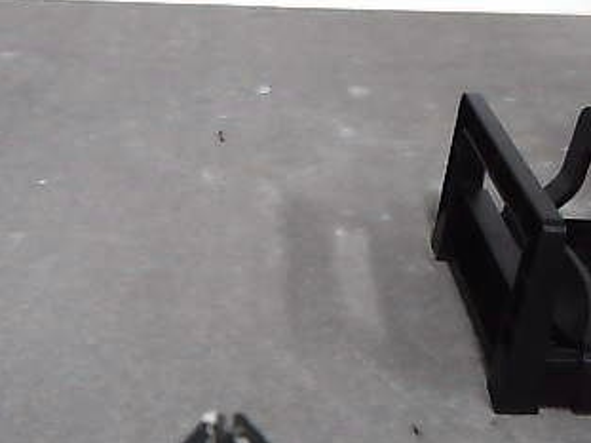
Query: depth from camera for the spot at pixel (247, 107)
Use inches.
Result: Roughly 22.0 in
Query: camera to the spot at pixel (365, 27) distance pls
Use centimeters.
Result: Roughly 72.5 cm
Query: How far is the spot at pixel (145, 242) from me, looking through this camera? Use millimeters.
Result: Roughly 404 mm
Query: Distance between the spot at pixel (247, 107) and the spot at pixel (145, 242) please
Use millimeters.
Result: Roughly 181 mm
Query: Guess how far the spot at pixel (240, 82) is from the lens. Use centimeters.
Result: Roughly 59.7 cm
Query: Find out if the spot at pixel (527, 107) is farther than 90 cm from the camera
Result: Nope
